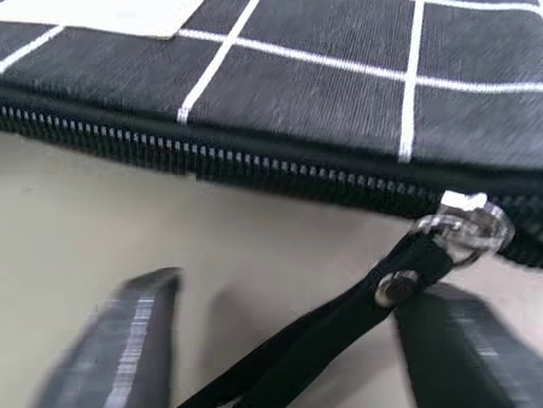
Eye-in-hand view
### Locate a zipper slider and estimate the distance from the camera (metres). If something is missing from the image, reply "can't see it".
463,227, 0.077 m

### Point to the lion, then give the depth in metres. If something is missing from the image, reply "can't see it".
can't see it

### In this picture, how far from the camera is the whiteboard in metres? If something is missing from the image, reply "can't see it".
can't see it

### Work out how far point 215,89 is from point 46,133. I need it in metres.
0.036 m

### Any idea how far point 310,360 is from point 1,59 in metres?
0.095 m

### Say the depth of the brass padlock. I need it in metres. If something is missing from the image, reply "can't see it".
can't see it

